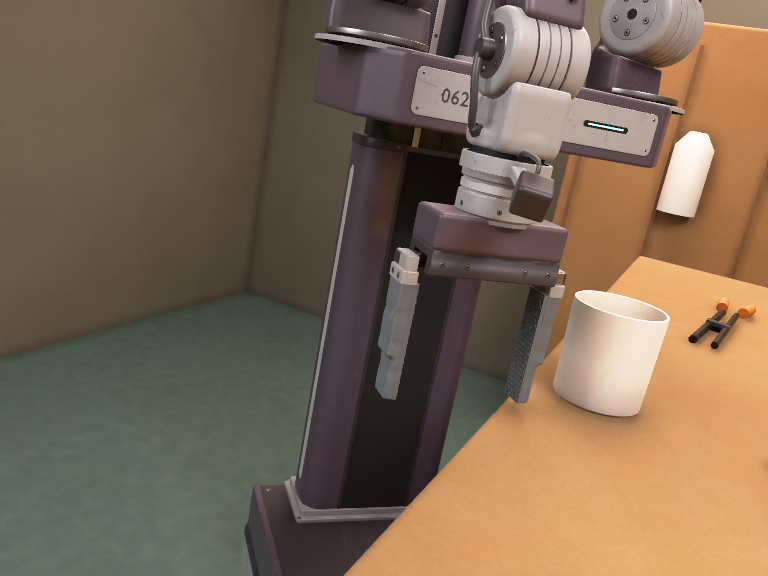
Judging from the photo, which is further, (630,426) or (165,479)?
(165,479)

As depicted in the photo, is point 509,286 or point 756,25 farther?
point 509,286

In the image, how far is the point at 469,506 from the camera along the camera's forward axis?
0.444 meters

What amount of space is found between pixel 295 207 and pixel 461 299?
1901 millimetres

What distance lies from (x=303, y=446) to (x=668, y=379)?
2.207 feet

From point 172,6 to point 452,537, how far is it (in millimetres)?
2305

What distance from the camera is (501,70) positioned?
481mm

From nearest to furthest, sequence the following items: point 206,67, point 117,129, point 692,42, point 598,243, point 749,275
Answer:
point 692,42, point 749,275, point 598,243, point 117,129, point 206,67

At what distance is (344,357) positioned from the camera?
1.125 metres

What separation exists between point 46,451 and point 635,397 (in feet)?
4.944

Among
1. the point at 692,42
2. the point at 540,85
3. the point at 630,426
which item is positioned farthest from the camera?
the point at 692,42

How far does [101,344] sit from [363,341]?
1.503m

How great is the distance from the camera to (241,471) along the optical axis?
1.742m

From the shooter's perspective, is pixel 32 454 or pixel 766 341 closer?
pixel 766 341

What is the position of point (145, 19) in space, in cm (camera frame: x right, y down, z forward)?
(-76.5, -86.1, 221.7)

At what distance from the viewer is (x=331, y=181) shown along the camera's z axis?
9.370ft

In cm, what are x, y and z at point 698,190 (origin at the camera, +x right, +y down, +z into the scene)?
(83.9, -26.0, 184.5)

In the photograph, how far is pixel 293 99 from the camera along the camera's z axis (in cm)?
287.2

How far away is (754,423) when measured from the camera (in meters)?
0.679

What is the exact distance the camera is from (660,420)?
0.642 m

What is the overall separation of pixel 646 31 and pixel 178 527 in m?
1.300

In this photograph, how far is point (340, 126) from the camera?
2.796 metres

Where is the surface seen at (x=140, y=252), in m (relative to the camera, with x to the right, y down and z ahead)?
(-0.876, -0.128, 2.488)
